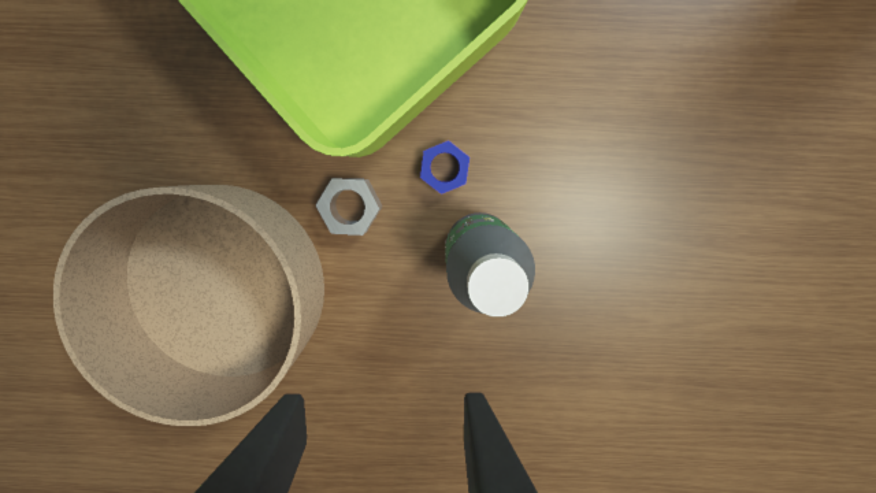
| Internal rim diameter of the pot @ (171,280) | 0.15 metres |
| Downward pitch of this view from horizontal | 80° |
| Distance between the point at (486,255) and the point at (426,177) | 0.11 metres |
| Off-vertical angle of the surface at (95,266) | 1° |
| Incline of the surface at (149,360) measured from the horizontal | 89° |
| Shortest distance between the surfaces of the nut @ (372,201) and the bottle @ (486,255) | 0.05 metres |
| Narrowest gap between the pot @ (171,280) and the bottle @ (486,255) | 0.09 metres |
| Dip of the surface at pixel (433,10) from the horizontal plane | 0° |
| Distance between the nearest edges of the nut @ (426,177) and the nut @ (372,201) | 0.04 metres |
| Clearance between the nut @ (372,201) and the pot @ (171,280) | 0.02 metres |
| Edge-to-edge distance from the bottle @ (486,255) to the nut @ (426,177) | 0.02 metres |
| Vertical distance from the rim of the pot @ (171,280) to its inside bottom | 0.06 metres |
